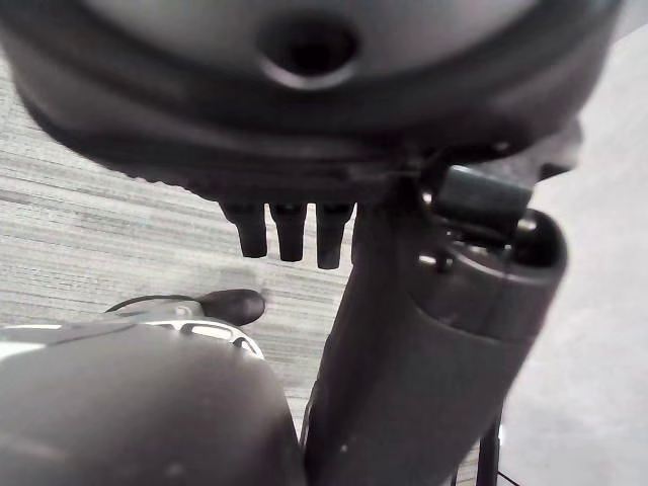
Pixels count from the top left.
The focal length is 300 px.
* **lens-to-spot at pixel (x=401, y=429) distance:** 6.3 cm.
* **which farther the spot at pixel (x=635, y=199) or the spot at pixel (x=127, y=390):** The spot at pixel (x=635, y=199).
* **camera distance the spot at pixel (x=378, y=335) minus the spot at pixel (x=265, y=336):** -59.5 cm.
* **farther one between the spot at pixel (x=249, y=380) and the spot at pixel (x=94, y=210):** The spot at pixel (x=94, y=210).
